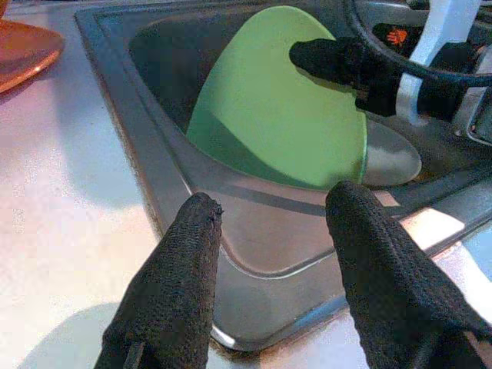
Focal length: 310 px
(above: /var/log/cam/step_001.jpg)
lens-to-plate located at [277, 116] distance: 12 inches
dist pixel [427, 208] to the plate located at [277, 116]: 7 inches
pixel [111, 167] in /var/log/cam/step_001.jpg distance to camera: 7 inches
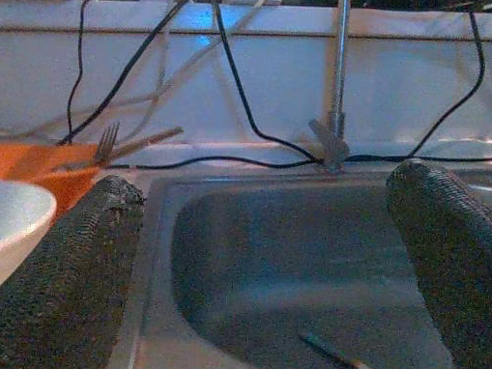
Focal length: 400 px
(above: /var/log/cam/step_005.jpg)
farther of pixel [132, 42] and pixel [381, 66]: Pixel [381, 66]
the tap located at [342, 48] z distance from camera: 20 inches
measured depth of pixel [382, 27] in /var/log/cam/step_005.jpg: 21 inches
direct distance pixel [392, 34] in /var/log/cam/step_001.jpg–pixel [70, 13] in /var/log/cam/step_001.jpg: 13 inches
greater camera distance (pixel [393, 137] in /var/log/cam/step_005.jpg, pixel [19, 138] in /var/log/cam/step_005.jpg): Pixel [393, 137] in /var/log/cam/step_005.jpg
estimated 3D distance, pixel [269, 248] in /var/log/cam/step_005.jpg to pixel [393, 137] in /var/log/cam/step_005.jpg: 11 inches
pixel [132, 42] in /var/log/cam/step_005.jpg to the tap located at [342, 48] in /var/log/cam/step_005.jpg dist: 11 inches
